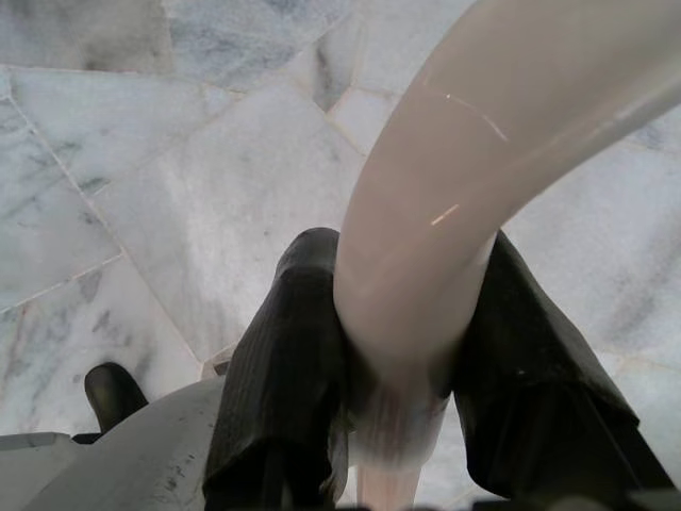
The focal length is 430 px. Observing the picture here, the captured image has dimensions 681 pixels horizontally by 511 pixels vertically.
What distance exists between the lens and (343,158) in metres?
0.68

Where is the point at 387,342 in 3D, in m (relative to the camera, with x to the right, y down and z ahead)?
(0.007, 0.013, 0.061)

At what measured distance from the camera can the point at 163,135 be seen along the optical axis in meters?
0.69

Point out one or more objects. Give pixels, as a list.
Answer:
- curved handle (467, 182)

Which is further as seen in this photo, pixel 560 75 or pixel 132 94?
pixel 132 94

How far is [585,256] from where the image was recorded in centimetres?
68.4

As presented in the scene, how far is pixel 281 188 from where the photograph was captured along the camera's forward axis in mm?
678

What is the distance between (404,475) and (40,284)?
0.76 meters

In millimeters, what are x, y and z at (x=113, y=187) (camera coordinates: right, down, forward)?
(-362, -95, 686)

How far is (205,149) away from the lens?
0.69 meters

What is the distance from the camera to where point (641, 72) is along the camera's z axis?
0.07 metres

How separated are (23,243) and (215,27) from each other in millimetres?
463

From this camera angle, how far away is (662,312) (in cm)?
67.4

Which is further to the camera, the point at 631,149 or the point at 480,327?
the point at 631,149

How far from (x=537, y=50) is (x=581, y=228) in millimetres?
713

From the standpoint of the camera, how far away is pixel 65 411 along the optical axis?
667 millimetres

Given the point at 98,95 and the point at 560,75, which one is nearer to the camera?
the point at 560,75
